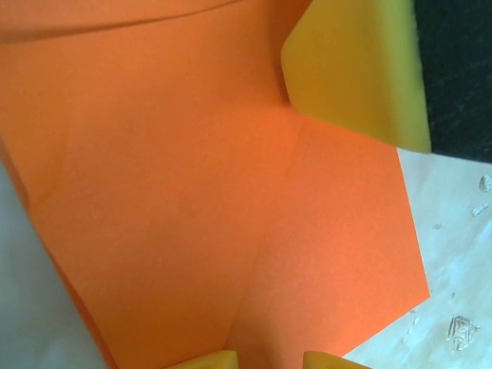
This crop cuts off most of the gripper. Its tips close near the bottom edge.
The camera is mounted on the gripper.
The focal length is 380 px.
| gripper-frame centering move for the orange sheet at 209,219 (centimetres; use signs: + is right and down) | [-1.4, -3.6] |
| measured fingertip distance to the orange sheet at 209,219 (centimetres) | 4.0 |
